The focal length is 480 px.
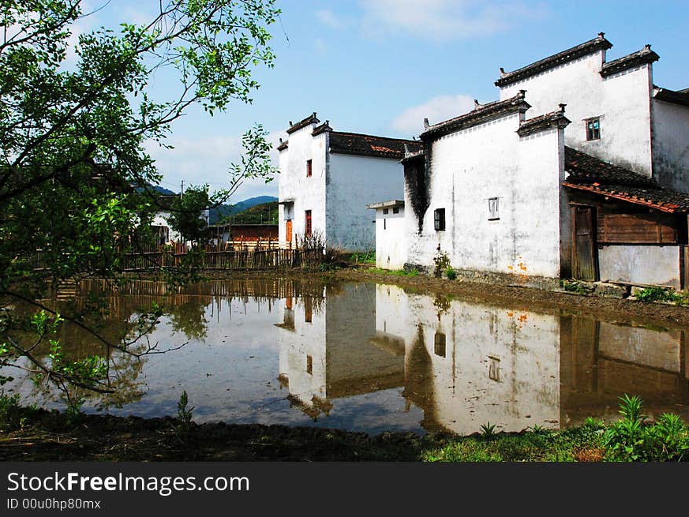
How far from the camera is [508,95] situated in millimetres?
17579

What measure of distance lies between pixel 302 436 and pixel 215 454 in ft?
2.45

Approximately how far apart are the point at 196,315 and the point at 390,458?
8.03 m

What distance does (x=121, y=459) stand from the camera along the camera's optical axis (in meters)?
3.44

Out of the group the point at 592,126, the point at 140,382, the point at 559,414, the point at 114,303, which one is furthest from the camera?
the point at 592,126

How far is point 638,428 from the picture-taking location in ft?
11.1

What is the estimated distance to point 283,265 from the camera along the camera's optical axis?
803 inches

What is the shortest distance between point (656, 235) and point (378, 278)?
9.38m

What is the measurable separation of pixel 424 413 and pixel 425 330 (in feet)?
13.8

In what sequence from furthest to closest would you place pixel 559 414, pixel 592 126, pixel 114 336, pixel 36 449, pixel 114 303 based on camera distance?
pixel 592 126
pixel 114 303
pixel 114 336
pixel 559 414
pixel 36 449

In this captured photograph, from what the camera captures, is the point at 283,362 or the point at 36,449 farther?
the point at 283,362

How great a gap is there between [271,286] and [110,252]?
12.9m

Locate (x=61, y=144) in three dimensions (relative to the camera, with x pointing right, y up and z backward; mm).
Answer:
(-2374, 952, -4069)

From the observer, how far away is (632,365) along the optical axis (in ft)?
20.9

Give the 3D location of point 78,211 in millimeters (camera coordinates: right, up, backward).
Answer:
(-1887, 330, -3444)

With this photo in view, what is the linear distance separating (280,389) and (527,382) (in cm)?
297

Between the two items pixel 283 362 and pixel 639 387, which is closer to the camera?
pixel 639 387

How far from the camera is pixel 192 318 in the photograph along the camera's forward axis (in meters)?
10.3

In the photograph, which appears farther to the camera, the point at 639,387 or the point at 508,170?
the point at 508,170

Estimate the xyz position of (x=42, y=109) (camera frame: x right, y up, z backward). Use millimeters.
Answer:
(-2309, 1139, -3709)

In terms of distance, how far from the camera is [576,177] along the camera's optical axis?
12.4 metres

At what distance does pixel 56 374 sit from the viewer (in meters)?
3.57

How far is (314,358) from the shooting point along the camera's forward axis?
7130 mm
